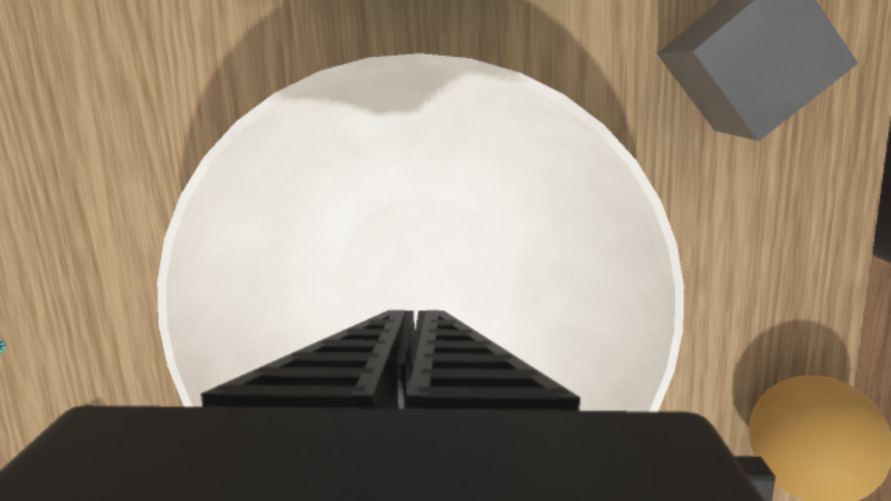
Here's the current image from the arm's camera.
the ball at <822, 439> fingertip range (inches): 7
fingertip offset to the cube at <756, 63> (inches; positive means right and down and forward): (4, -3, 3)
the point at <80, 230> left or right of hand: left
